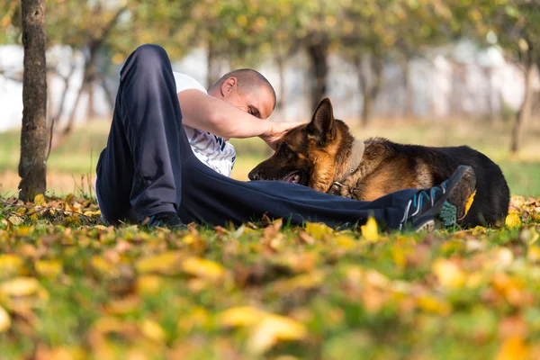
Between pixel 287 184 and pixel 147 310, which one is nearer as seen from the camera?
pixel 147 310

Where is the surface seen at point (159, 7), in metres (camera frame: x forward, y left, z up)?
(14.22, 2.38, 3.72)

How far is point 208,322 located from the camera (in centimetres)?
204

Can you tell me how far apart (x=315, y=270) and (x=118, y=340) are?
840 millimetres

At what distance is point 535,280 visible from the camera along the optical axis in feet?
8.21

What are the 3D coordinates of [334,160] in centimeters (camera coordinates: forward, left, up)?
(508, -50, 15)

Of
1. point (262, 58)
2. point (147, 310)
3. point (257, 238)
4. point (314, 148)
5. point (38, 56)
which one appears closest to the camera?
point (147, 310)

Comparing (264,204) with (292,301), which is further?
(264,204)

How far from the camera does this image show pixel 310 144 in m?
5.05

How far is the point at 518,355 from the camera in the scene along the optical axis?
5.80 feet

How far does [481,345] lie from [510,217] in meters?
3.38

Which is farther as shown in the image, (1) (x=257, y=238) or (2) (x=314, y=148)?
(2) (x=314, y=148)

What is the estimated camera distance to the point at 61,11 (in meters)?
14.1

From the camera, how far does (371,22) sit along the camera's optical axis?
63.1 feet

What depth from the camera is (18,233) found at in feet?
13.0

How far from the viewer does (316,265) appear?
2652 mm

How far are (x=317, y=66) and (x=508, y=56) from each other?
5.83 m

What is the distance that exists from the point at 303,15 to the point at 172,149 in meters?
12.0

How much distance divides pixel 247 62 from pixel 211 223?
26.1 meters

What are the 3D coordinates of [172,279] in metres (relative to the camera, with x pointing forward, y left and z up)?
(2.51, 0.37, -0.38)

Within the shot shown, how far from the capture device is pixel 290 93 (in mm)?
45875

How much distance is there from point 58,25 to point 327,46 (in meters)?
9.53

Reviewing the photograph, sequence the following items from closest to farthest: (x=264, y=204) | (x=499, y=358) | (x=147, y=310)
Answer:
(x=499, y=358) → (x=147, y=310) → (x=264, y=204)
